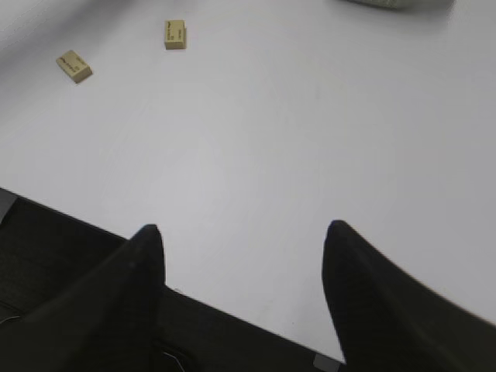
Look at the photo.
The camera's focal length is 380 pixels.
**how wide the yellow eraser at column 73, row 65 is?**
2.2 centimeters

**How long is the yellow eraser at column 73, row 65 physically?**
3.3 centimeters

**Tell me the distance from the camera to the yellow eraser at column 73, row 65.**
39.8 centimeters

